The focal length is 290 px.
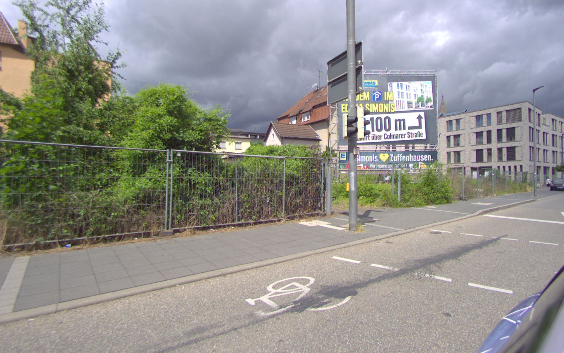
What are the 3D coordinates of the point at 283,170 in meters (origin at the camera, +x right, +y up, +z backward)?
(0.18, 0.08, -9.23)

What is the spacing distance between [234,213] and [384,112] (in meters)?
12.6

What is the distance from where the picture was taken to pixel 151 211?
22.1ft

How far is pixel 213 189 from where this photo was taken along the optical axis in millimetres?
8217

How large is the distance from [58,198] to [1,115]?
5.99ft

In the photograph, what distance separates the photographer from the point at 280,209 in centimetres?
895

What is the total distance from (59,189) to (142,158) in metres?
1.98

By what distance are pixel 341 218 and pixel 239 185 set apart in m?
3.60

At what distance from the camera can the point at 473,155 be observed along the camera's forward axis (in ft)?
194

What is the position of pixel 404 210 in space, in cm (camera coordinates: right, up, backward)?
(501, -144, -1160)

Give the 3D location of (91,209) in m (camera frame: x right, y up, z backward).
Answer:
(-3.85, -0.72, -6.03)

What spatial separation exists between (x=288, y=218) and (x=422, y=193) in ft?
26.1

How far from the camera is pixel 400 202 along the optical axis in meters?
13.4

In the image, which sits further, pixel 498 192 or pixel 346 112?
pixel 498 192

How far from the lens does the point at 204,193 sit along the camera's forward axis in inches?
302

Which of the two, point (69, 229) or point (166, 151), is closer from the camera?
point (69, 229)

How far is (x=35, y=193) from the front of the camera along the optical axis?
657 cm

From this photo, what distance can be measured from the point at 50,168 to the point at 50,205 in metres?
0.73

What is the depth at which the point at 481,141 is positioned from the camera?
190ft

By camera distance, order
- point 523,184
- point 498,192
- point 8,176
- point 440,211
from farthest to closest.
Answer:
point 523,184 > point 498,192 > point 440,211 > point 8,176

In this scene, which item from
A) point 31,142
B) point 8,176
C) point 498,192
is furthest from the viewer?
point 498,192

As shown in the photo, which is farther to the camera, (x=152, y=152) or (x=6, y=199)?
(x=152, y=152)

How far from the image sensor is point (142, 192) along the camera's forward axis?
6.71 m
